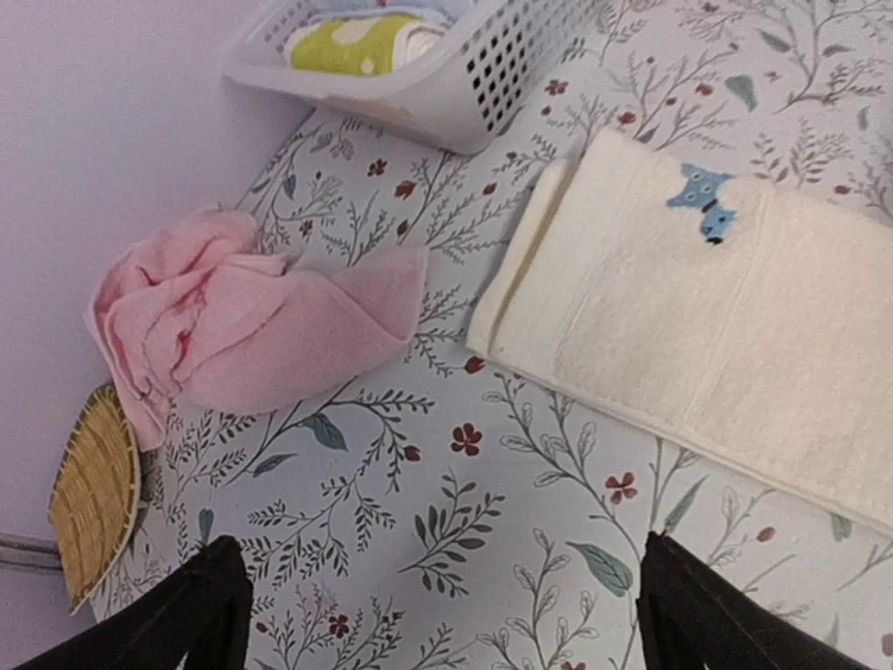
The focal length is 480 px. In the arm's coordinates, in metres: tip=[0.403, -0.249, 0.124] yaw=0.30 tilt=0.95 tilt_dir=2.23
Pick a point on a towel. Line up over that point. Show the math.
Towel: pixel (708, 306)
Going straight down, the gripper lands at: (562, 545)
Offset right in the picture: about 0.077 m
Offset up in the picture: about 0.094 m
Picture right, in the arm's axes = (cos(yaw), sin(yaw)) = (cos(0.30), sin(0.30)) = (0.955, 0.296)
Picture up, in the arm's axes = (-sin(yaw), cos(yaw)) = (-0.296, 0.955)
Move = offset right * picture right + offset up * picture up = 0.077 * (0.955, 0.296) + 0.094 * (-0.296, 0.955) = (0.046, 0.113) m
Goal = tip + move = (0.403, -0.249) + (0.046, 0.113) = (0.449, -0.136) m
Distance to move = sqrt(0.046^2 + 0.113^2) = 0.122 m
Already lined up (within 0.02 m)? 0.122 >= 0.02, so no
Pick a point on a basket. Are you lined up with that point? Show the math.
Basket: pixel (454, 97)
Going straight down, the gripper lands at: (562, 545)
Offset right in the picture: about -0.019 m
Offset up in the picture: about 0.213 m
Picture right, in the arm's axes = (cos(yaw), sin(yaw)) = (cos(0.30), sin(0.30)) = (0.955, 0.296)
Picture up, in the arm's axes = (-sin(yaw), cos(yaw)) = (-0.296, 0.955)
Move = offset right * picture right + offset up * picture up = -0.019 * (0.955, 0.296) + 0.213 * (-0.296, 0.955) = (-0.081, 0.198) m
Goal = tip + move = (0.403, -0.249) + (-0.081, 0.198) = (0.322, -0.051) m
Distance to move = sqrt((-0.081)^2 + 0.198^2) = 0.214 m
Lined up (within 0.02 m)? 0.214 >= 0.02, so no
